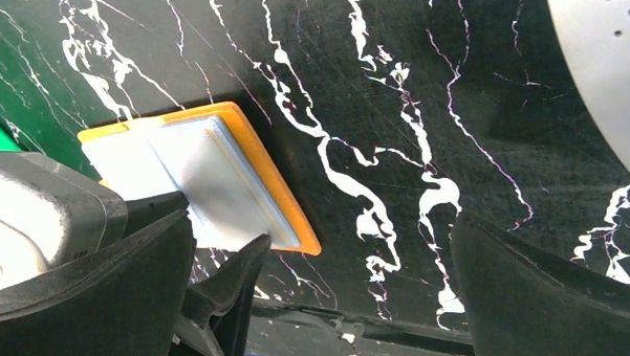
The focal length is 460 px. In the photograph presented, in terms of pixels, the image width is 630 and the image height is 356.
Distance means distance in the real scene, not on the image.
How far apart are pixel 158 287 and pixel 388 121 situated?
0.112 metres

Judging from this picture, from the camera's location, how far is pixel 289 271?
30.2cm

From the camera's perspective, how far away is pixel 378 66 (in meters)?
0.174

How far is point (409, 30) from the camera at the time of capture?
0.159 m

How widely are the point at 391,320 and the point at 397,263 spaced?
5.7 centimetres

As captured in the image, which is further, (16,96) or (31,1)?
(16,96)

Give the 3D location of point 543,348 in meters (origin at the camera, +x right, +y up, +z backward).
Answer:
(0.043, -0.032, -0.085)

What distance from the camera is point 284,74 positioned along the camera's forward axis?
0.200 meters

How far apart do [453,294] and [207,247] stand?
0.545 feet

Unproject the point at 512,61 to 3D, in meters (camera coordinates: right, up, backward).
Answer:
(0.066, 0.039, -0.148)

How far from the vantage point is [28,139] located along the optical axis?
370 mm

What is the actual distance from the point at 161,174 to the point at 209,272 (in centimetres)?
11.1

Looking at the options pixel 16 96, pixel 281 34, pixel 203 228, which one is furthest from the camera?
pixel 16 96

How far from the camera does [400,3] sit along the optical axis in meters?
0.154

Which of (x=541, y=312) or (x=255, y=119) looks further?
(x=255, y=119)

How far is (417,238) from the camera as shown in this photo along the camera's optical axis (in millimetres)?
224

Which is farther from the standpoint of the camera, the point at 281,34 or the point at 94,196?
the point at 281,34

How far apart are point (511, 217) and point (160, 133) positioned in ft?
0.610

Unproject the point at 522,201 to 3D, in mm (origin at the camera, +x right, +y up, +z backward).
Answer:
(84, -9, -181)

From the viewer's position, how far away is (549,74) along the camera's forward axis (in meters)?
0.145

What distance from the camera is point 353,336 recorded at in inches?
12.82

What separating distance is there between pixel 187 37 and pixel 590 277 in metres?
0.191

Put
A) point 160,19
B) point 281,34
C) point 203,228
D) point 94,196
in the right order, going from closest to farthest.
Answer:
point 94,196 → point 281,34 → point 160,19 → point 203,228
